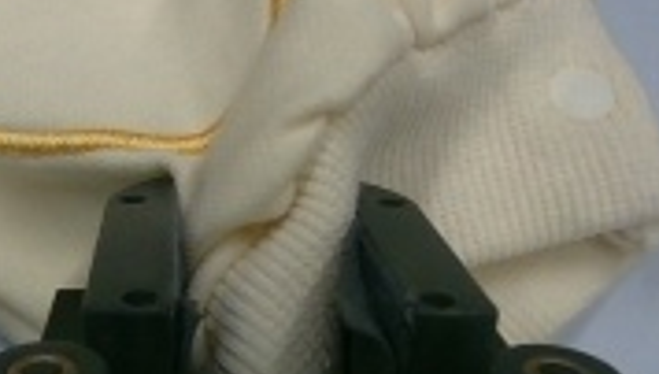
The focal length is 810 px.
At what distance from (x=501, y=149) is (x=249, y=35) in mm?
38

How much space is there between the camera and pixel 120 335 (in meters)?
0.072

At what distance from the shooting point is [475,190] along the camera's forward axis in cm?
11.4

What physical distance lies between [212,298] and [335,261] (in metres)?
0.015

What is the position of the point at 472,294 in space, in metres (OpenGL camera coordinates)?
(0.013, -0.011, -0.080)

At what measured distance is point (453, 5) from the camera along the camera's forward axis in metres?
0.119

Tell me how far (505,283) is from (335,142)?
0.099 ft

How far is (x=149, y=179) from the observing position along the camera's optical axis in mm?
102

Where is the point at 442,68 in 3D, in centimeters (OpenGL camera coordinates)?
(1.5, 1.6, -11.7)

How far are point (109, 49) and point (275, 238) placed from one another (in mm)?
38

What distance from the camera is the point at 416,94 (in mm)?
114

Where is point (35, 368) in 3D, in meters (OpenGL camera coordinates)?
(-0.026, -0.016, -0.068)

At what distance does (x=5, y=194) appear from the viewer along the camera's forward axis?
0.334 feet

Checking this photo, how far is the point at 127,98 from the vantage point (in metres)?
0.107

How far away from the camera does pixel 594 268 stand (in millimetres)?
112

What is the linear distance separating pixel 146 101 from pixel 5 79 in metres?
0.019

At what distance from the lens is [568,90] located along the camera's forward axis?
0.402ft
